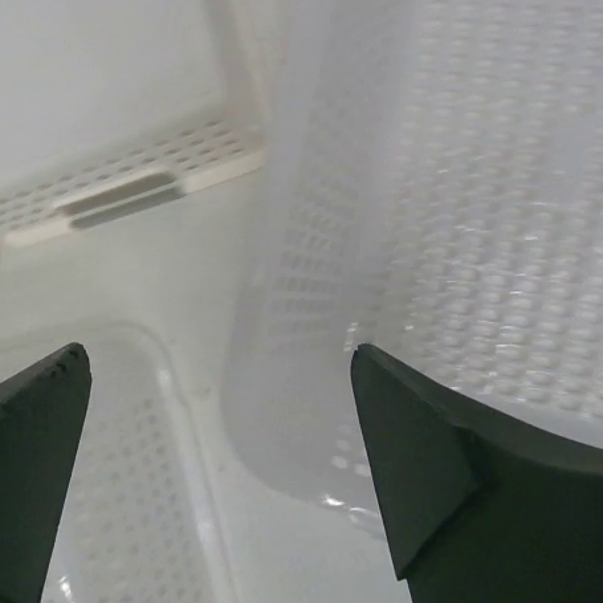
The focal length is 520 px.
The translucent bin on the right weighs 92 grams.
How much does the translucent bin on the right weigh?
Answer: 92 grams
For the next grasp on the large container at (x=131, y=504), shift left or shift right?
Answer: left
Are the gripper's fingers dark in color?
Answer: Yes, they're dark.
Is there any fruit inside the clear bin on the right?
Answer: No, there is no fruit visible in that bin.
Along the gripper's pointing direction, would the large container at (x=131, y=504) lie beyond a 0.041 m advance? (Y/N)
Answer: N.
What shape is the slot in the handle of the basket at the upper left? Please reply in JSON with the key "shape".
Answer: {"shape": "elongated rectangle"}
